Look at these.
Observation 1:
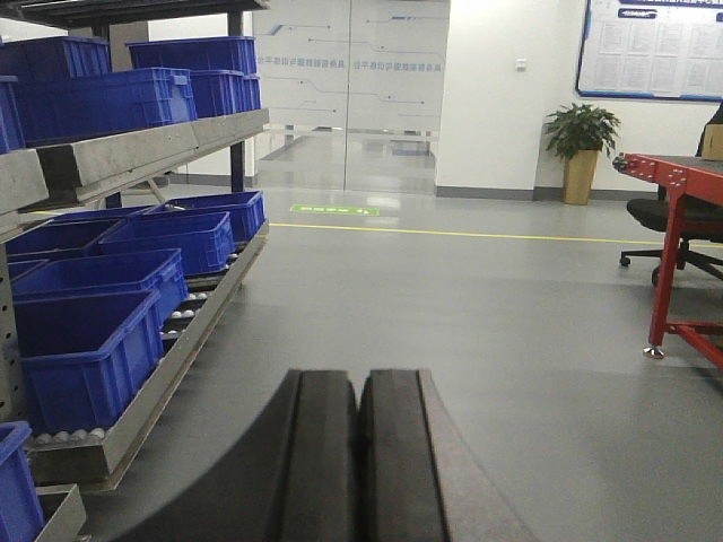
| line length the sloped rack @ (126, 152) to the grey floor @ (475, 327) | 1.80 m |
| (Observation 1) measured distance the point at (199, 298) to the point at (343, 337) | 0.74 m |
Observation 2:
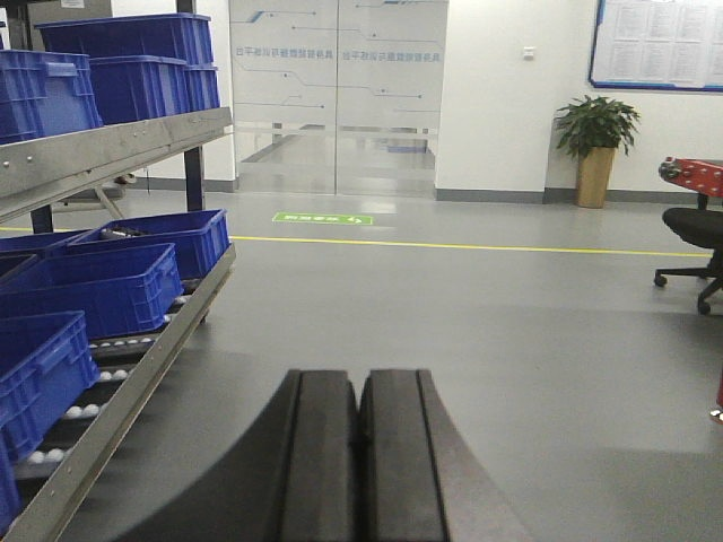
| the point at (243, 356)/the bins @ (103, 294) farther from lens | the point at (243, 356) |
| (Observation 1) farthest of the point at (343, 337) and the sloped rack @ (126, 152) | the point at (343, 337) |
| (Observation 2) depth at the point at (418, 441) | 0.09 m |
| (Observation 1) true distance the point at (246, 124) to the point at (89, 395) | 1.35 m |
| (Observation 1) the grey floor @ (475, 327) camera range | 2.50 m |
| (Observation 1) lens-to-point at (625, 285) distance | 3.16 m |
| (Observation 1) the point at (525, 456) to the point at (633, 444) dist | 0.36 m |
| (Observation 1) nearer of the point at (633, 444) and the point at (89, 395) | the point at (89, 395) |
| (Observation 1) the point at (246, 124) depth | 2.19 m |
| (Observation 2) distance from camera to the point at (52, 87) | 1.04 m |
